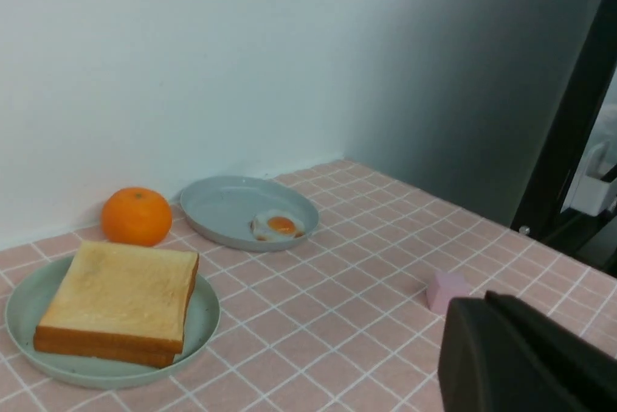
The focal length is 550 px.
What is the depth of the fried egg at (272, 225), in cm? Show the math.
Actual size ≈ 7.4 cm
Edge pixels: (250, 225), (303, 225)
Apparent size = 303 - 250 = 53 px
Distance = focal length · actual size / apparent size = 550 · 7.4 / 53 = 76.8 cm
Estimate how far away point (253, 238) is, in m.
0.74
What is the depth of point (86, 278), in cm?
52.3
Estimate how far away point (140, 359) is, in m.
0.48
